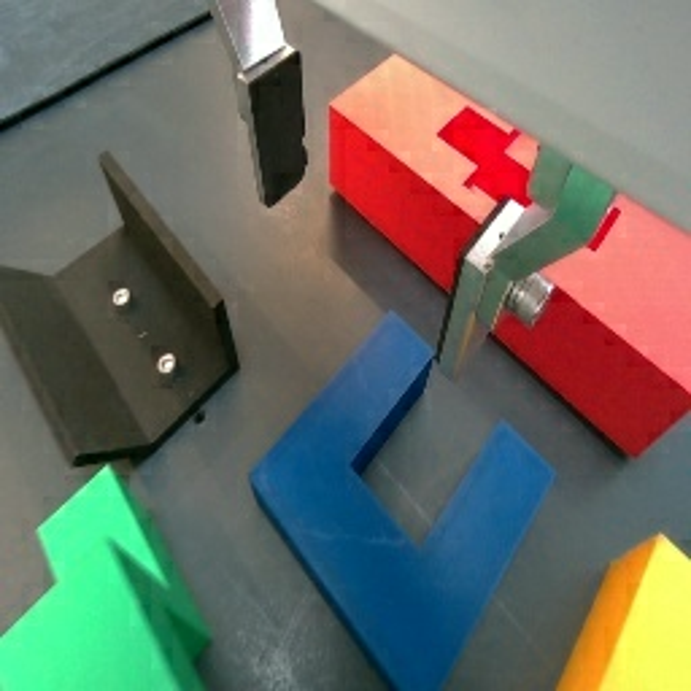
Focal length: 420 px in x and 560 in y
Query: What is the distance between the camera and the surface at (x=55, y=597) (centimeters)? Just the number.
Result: 10.2
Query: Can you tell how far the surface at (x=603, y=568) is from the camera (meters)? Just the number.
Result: 0.202
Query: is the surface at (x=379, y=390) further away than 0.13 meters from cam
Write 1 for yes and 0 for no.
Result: 1
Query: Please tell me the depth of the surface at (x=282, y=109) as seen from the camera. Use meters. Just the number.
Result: 0.162
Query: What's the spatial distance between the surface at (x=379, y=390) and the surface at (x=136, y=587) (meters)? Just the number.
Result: 0.126
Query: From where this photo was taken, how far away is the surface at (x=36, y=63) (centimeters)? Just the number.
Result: 34.0
